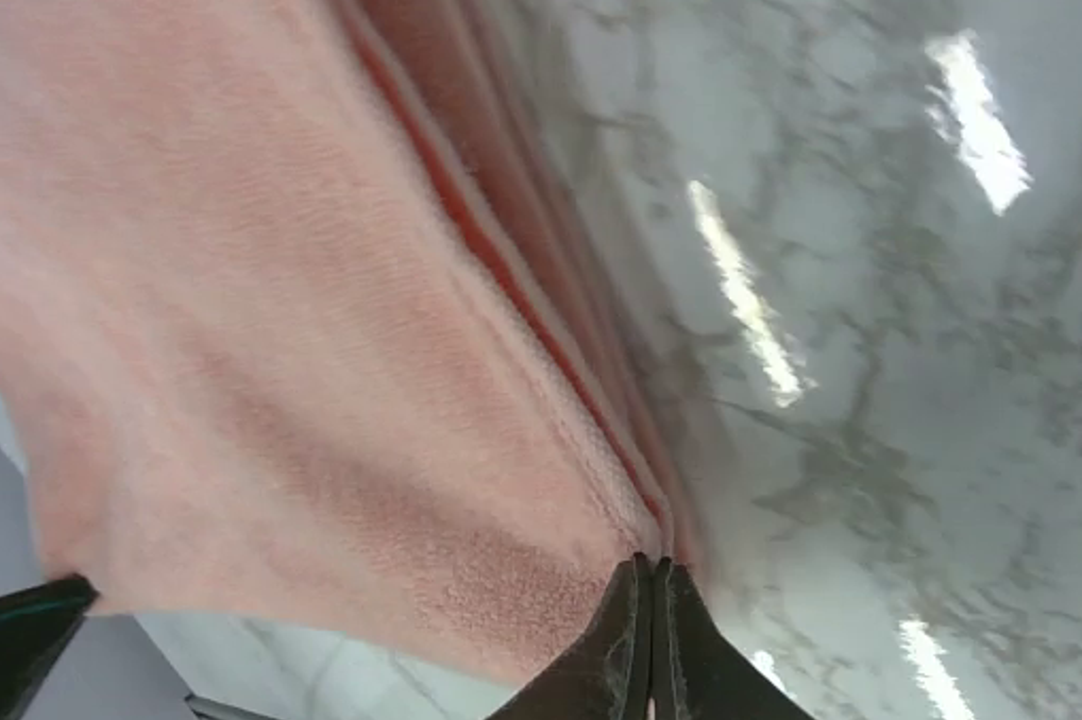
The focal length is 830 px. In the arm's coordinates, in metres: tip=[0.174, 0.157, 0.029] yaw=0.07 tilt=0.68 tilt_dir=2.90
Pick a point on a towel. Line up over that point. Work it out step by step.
Towel: at (302, 396)
Going straight down, the gripper lands at: (723, 513)
Offset right in the image ≈ -0.117 m
Offset up in the image ≈ -0.009 m (measured parallel to the ground, though from here the point appears above the landing spot)
Image right, in the arm's axes = (cos(yaw), sin(yaw)) = (cos(0.07), sin(0.07)) = (0.998, 0.070)
Image up, in the arm's axes = (-sin(yaw), cos(yaw)) = (-0.070, 0.998)
Move = offset right × image right + offset up × image up = -0.117 × (0.998, 0.070) + (-0.009) × (-0.070, 0.998) = (-0.116, -0.017) m
Target = tip + move = (0.174, 0.157) + (-0.116, -0.017) = (0.058, 0.140) m
Distance to move = √((-0.116)² + (-0.017)²) = 0.117 m
Lined up before the move (within 0.02 m)? 0.117 ≥ 0.02, so no
